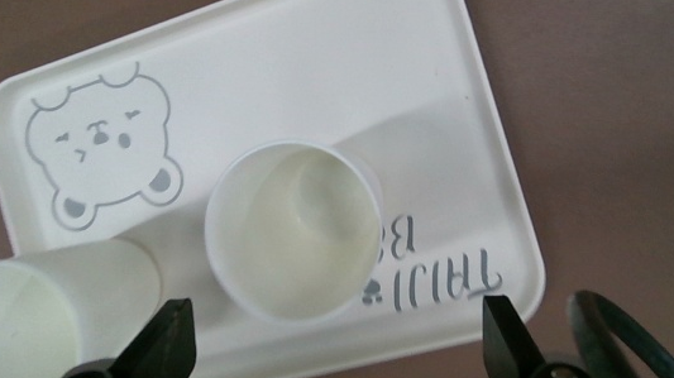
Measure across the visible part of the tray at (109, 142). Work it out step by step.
Real size ≈ 22.4 cm
Edges: (203, 7), (313, 374)
Size in pixels = √((313 - 203)² + (374 - 7)²) = 383 px
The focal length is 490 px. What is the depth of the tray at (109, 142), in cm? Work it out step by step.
Distance from the camera = focal length × real size / size in pixels = 490 × 22.4 / 383 = 28.7 cm
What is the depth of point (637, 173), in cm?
26.1
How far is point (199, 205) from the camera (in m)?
0.297
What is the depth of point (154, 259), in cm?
30.2
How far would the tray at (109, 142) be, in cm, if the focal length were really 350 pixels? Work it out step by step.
Distance from the camera = focal length × real size / size in pixels = 350 × 22.4 / 383 = 20.5 cm
